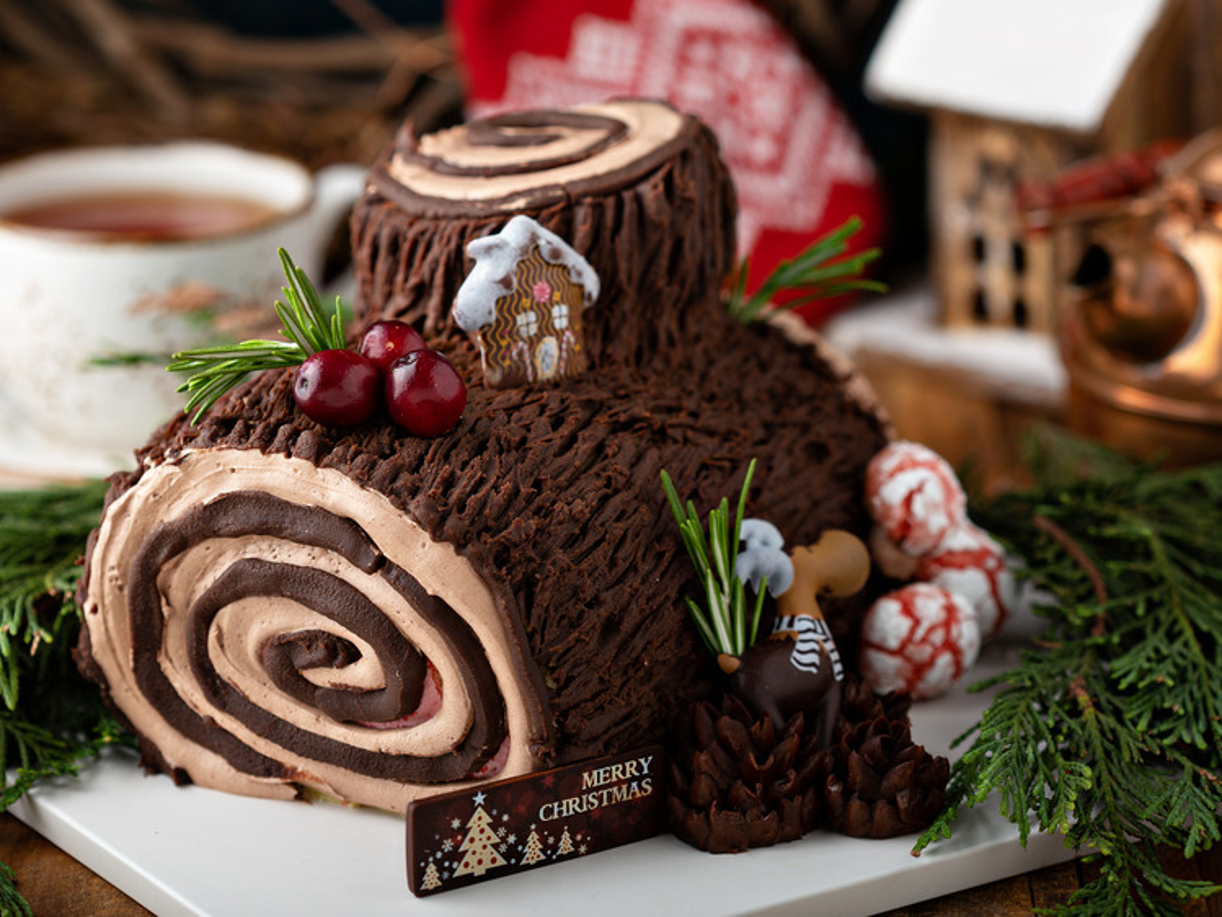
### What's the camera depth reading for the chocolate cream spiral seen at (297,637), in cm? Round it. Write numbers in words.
Fifty-two centimetres.

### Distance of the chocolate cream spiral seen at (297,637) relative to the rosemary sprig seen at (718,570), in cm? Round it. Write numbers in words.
Nine centimetres.

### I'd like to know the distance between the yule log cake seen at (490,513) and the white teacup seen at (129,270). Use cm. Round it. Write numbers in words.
Twenty-two centimetres.

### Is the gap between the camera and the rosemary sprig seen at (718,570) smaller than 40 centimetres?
No.

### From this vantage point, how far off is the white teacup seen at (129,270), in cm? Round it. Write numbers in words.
Sixty-nine centimetres.

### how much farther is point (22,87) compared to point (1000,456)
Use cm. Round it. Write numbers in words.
Twelve centimetres.

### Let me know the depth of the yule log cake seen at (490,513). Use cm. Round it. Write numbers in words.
Fifty centimetres.

